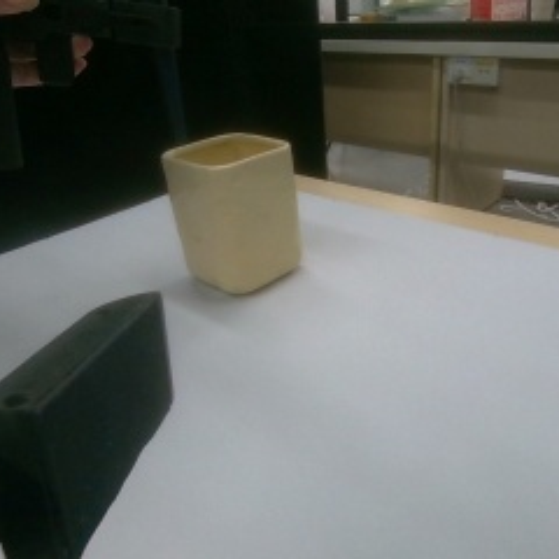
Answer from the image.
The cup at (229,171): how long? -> approximately 13.7 centimetres
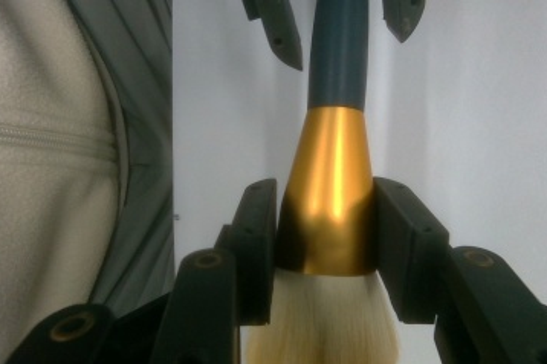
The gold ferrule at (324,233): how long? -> approximately 4.1 centimetres
